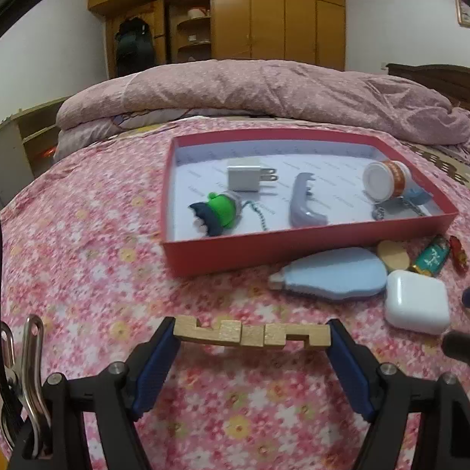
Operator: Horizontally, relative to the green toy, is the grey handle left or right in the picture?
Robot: Right.
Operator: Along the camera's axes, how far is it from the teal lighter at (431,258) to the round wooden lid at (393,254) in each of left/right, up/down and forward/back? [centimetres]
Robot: 4.6 cm left, then 0.3 cm up, then 0.2 cm back.
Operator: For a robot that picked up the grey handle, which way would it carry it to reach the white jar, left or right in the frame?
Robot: Right.
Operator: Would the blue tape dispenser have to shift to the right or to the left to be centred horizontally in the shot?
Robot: Left.
